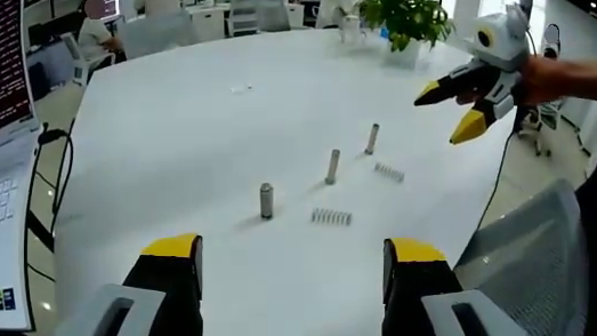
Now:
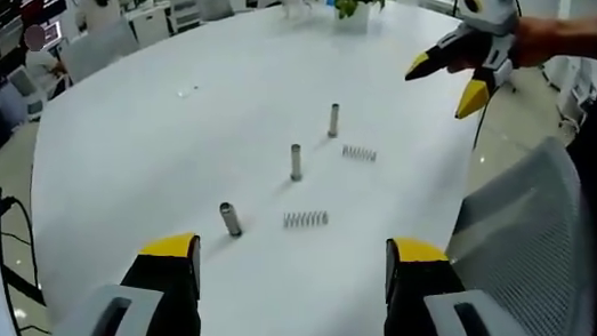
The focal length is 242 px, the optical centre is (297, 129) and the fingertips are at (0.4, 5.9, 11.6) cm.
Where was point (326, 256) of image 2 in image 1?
[344, 253]
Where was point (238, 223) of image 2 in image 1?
[271, 206]
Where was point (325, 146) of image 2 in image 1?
[360, 160]
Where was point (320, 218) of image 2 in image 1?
[344, 219]
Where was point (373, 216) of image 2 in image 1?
[392, 227]
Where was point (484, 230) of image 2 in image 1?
[489, 260]
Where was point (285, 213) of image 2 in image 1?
[314, 208]
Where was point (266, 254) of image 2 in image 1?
[290, 239]
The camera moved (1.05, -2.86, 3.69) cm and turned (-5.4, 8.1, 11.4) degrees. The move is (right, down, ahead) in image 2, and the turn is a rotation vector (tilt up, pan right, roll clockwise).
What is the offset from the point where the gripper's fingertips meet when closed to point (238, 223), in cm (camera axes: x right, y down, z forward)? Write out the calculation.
Match in image 1: (271, 206)
Lens distortion: too large to triangulate
Estimated depth ≈ 25.1 cm
Right of the camera ≈ -6.7 cm
Down from the camera ≈ 10.5 cm
Offset = (right, down, depth) - fingertips = (-6.7, 10.5, 25.1) - (0.4, 5.9, 11.6) = (-7.1, 4.6, 13.5) cm
If I closed now, would that point be between the fingertips? no
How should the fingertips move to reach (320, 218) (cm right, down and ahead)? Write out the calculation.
Match in image 1: (344, 219)
Lens distortion: small
Corrected for the turn = (344, 219) rotated by (5.4, -8.1, -11.4) degrees = (322, 185)
Parallax in y = 185 - 218 = -33 px
Pixels from centre = 185 - 129 = 56 px
Depth = (focal length × move down - pixels from centre × move ahead) / parallax = (242 × (-2.86) - 56 × 3.69) / (-33) = (-692.12 - 206.64) / (-33) = -898.76 / (-33) = 27.2 cm
Right of the camera ≈ 2.7 cm
Down from the camera ≈ 10.6 cm
Offset = (right, down, depth) - fingertips = (2.7, 10.6, 27.2) - (0.4, 5.9, 11.6) = (2.3, 4.7, 15.6) cm
If I closed now, would that point be between the fingertips? no
